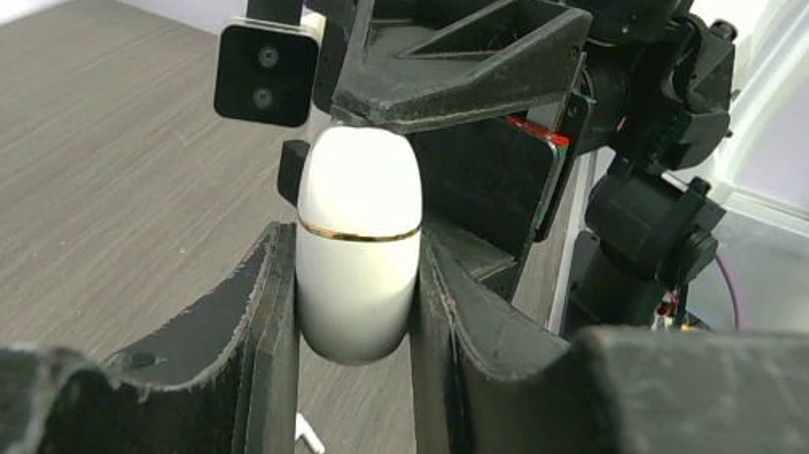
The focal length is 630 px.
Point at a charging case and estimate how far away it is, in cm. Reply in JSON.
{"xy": [356, 187], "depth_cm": 11.0}
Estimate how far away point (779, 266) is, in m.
0.639
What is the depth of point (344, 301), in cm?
11.2
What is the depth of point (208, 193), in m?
0.572
